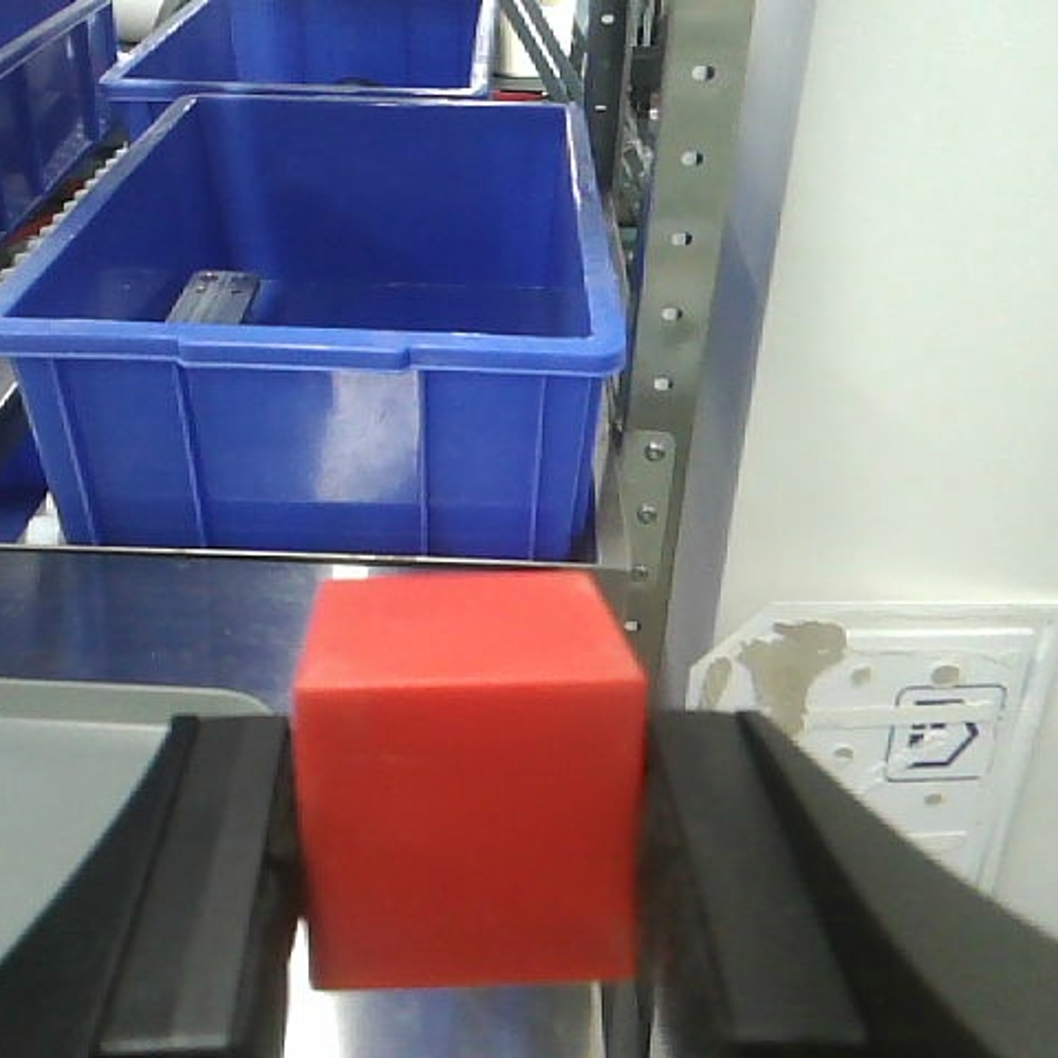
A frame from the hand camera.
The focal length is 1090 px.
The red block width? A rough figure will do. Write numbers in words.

Three centimetres

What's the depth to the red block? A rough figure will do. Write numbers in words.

Eleven centimetres

